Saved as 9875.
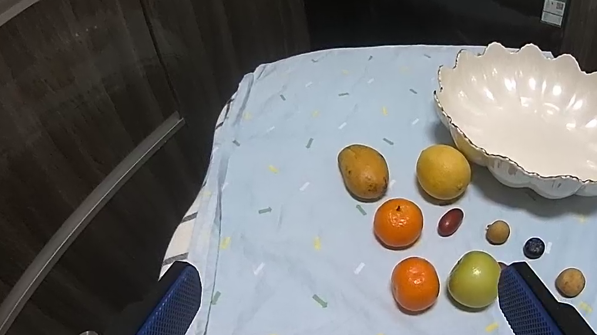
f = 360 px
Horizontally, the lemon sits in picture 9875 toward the right.
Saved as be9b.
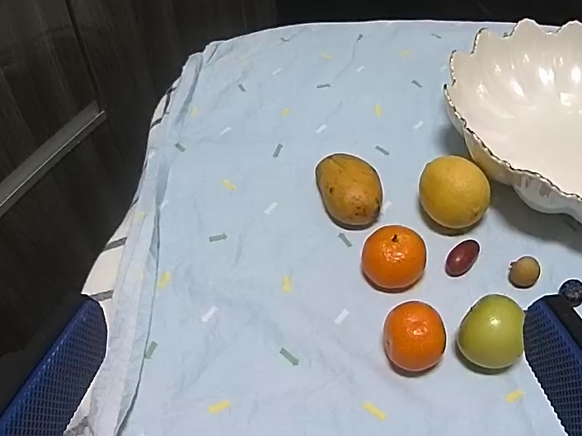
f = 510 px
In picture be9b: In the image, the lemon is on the right.
